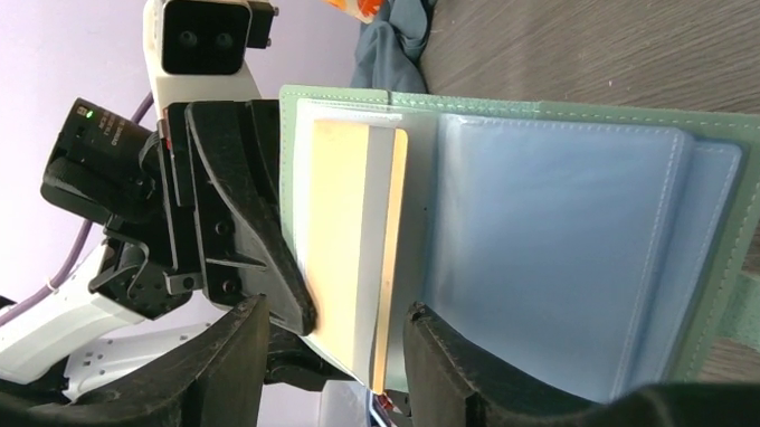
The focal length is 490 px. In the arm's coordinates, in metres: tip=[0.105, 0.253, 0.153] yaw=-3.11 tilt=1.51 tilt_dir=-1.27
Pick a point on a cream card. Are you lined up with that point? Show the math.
Cream card: pixel (352, 236)
Where the gripper would land if it went straight down: (709, 338)
Offset right in the image: about 0.006 m (measured in the arm's xy plane; from this camera angle, the point appears left of the landing spot)
Offset up in the image: about 0.024 m
Image right, in the arm's axes = (cos(yaw), sin(yaw)) = (cos(-3.11), sin(-3.11)) = (-1.000, -0.032)
Image up, in the arm's axes = (-sin(yaw), cos(yaw)) = (0.032, -1.000)
Move = offset right * image right + offset up * image up = 0.006 * (-1.000, -0.032) + 0.024 * (0.032, -1.000) = (-0.005, -0.024) m
Goal = tip + move = (0.105, 0.253) + (-0.005, -0.024) = (0.100, 0.229) m
Length of the move = sqrt((-0.005)^2 + (-0.024)^2) = 0.025 m
Lined up (within 0.02 m)? 0.025 >= 0.02, so no
